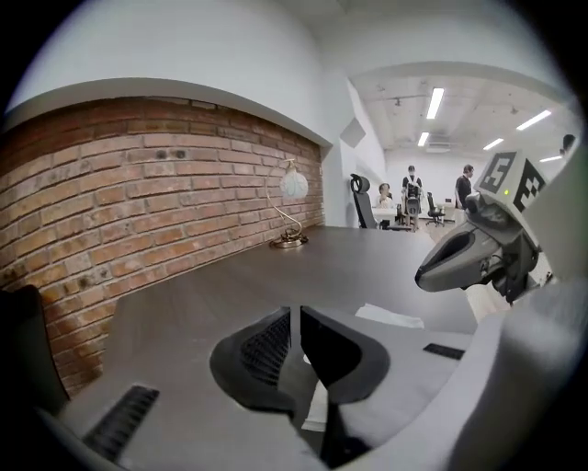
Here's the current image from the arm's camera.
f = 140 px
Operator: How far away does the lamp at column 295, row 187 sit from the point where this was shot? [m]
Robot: Maybe 0.579 m.
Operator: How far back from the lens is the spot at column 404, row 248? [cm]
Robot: Somewhere near 49.0 cm.
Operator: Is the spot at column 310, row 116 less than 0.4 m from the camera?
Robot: No
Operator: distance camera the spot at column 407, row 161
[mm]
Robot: 3887 mm from the camera.
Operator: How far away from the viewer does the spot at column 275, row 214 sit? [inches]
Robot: 31.8 in from the camera.
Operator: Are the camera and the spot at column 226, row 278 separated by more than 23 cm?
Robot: Yes
